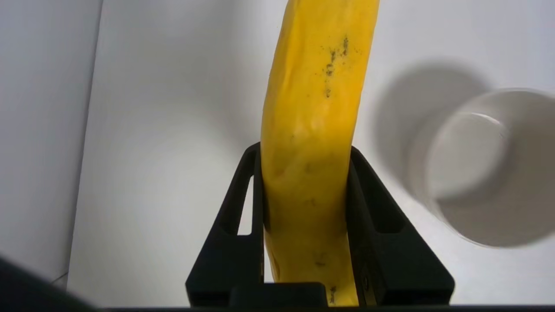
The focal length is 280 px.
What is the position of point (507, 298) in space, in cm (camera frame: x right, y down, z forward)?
(21.8, 13.5, 25.9)

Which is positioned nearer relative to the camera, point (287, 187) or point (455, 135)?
point (287, 187)

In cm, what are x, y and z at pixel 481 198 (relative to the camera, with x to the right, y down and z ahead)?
(18.3, 3.9, 24.4)

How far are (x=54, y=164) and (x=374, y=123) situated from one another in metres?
0.288

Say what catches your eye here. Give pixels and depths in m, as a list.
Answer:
- banana (314, 129): 0.088 m

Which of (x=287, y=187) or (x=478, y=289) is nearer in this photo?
(x=287, y=187)

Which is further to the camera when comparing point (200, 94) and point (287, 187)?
point (200, 94)

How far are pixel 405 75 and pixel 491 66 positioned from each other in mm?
73

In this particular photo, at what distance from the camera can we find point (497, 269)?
0.257 m

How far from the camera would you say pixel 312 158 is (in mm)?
90

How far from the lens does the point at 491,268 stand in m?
0.257

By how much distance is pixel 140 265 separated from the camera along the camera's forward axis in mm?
276

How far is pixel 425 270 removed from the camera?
0.066m

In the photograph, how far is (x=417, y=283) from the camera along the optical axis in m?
0.063

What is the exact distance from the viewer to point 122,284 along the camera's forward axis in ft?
0.917

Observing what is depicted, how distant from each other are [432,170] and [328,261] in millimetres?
195

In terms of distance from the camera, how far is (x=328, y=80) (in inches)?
3.35

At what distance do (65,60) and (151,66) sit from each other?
6.7cm
